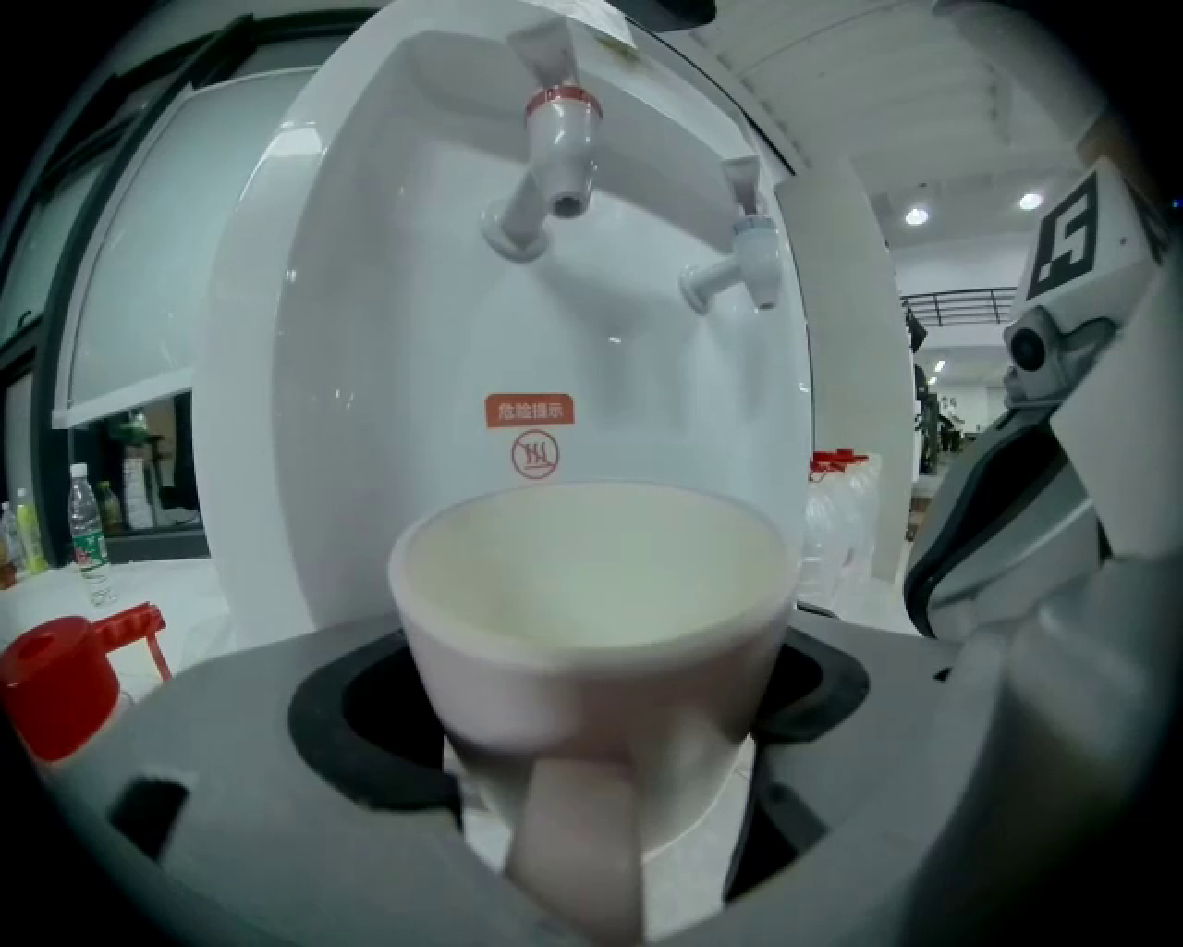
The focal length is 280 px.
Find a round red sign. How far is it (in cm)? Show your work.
Location: (535, 455)
Edge pixels: (511, 455), (559, 455)
Span in pixels = 559 - 511 = 48 px
Real span ≈ 2.2 cm
Depth = focal length * real span / span in pixels = 280 * 2.2 / 48 = 12.8 cm
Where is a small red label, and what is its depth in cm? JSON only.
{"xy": [531, 413], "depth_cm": 12.7}
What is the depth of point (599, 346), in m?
0.137
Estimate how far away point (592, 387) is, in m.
0.137
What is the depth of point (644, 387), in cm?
14.4
